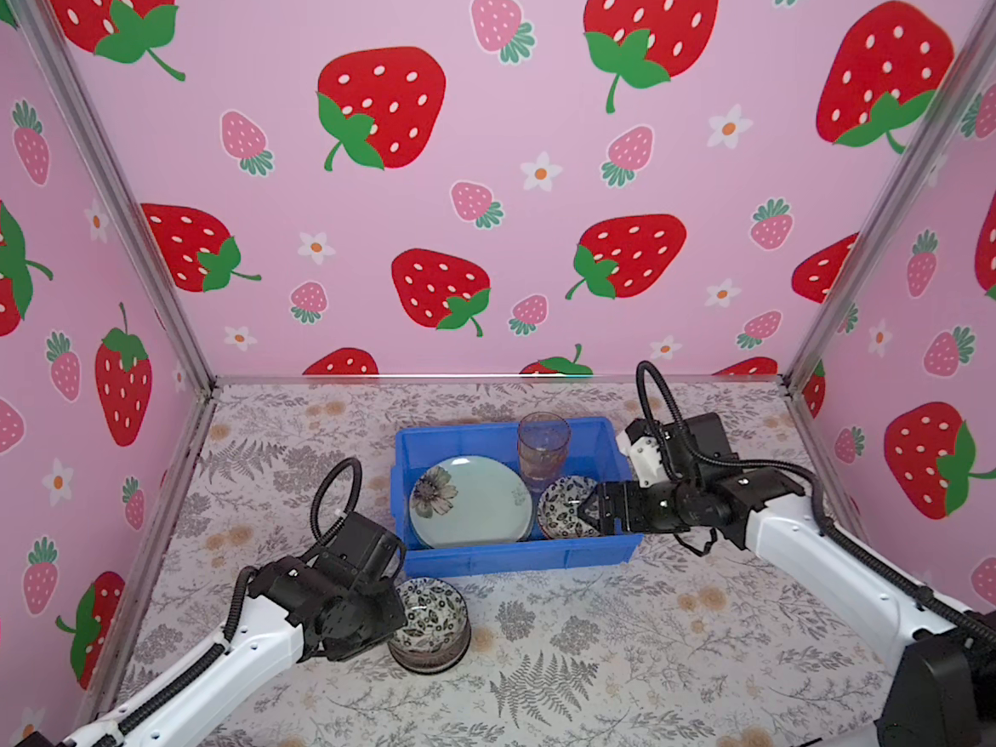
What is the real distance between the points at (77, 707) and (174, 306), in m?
0.662
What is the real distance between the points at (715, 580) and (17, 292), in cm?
104.0
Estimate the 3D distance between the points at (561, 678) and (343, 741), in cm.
30.9
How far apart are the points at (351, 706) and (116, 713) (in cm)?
44.6
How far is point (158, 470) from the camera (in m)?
1.138
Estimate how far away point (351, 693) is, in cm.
86.1
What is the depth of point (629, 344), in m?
1.221
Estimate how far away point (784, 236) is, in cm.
104.2
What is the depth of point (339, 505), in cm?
105.9
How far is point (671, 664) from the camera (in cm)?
88.5
